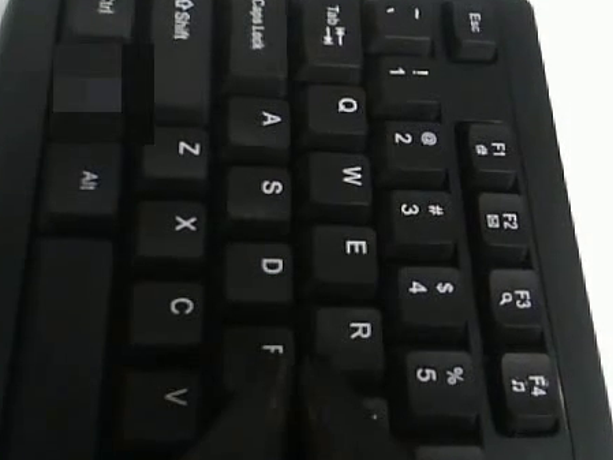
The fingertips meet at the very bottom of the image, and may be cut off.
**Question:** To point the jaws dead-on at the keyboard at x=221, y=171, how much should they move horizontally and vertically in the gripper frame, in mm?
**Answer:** left by 16; up by 36

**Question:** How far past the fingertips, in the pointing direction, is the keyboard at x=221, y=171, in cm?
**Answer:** 5.2

